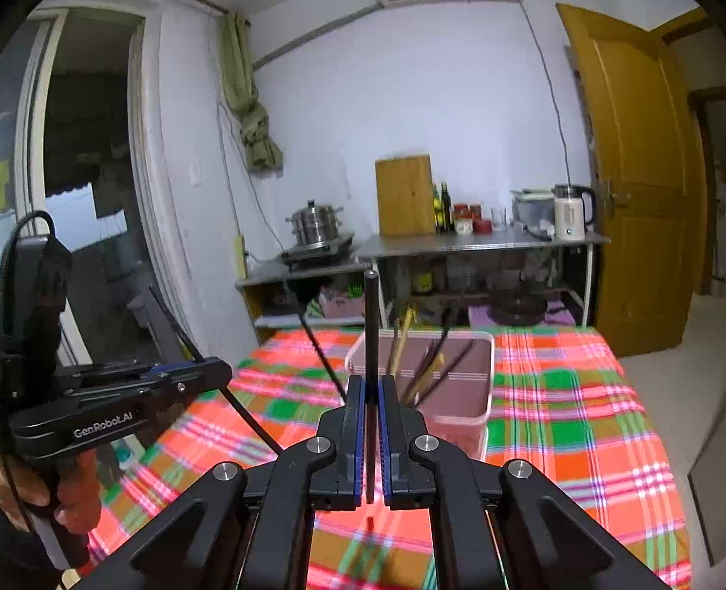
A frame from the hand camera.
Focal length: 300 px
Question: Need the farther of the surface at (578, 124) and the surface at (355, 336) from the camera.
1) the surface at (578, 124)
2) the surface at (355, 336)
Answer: 1

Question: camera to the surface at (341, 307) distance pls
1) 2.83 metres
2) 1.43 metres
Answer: 2

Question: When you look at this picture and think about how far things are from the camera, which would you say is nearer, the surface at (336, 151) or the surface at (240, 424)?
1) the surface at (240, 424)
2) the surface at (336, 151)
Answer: 1

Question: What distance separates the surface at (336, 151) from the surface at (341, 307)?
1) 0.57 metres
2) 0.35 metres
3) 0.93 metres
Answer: 3

